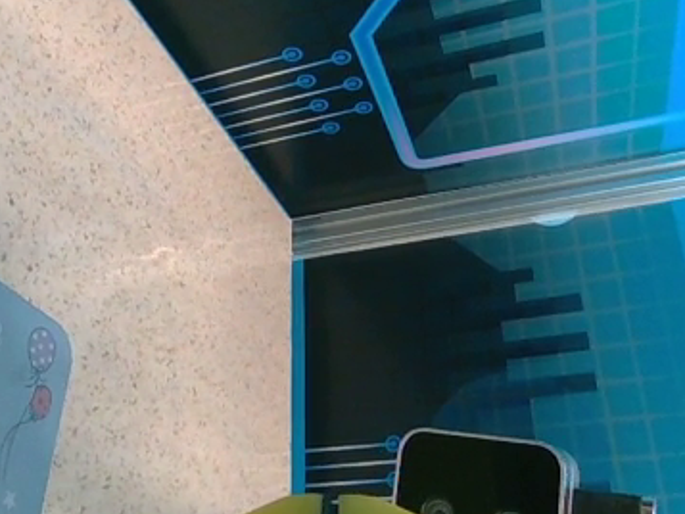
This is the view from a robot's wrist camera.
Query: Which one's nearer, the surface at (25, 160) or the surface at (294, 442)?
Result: the surface at (25, 160)
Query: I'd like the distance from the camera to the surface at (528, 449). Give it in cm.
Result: 18.3 cm
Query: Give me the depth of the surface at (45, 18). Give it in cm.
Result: 44.6 cm
